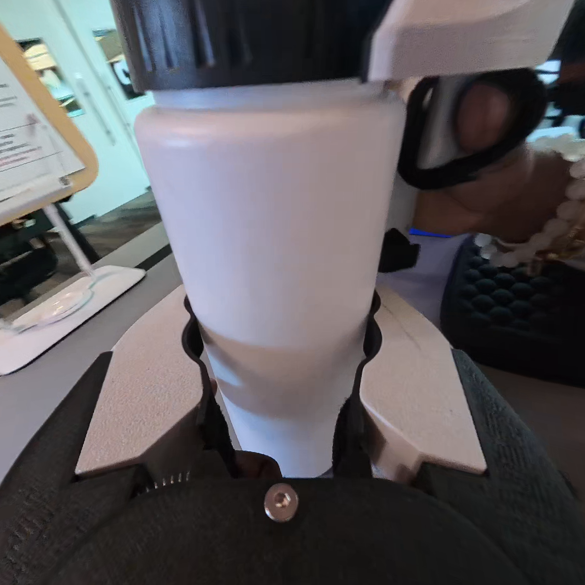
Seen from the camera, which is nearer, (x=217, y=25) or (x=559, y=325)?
(x=217, y=25)

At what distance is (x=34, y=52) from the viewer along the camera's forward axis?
136.75 inches

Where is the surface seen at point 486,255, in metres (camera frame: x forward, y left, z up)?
(0.226, -0.150, 0.028)

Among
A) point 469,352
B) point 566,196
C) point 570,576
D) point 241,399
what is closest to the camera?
point 570,576

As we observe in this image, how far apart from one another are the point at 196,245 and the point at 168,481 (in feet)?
0.186

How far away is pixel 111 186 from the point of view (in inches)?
170.78

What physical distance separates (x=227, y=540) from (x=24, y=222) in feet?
6.008

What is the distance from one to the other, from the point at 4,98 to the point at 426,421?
56.7cm

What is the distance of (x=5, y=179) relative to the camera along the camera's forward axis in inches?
13.92

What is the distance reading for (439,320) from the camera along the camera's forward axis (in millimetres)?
247

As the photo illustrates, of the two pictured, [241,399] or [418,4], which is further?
[241,399]

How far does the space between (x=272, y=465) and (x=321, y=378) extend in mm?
68

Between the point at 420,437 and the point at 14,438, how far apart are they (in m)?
0.362

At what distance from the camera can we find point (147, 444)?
60 mm

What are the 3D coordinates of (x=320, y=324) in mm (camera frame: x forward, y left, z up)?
(87, -8, -10)

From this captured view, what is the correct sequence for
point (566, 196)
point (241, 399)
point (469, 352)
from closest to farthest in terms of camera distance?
point (241, 399) → point (566, 196) → point (469, 352)

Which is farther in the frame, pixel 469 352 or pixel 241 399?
pixel 469 352

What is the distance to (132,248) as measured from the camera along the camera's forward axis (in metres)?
0.590

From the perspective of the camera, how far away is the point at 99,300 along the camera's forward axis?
1.400ft

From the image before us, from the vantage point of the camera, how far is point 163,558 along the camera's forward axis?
0.133 ft

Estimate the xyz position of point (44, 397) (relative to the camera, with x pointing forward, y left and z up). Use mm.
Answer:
(287, 262, -111)

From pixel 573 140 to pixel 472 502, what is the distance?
0.728 ft

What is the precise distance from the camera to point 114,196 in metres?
4.383
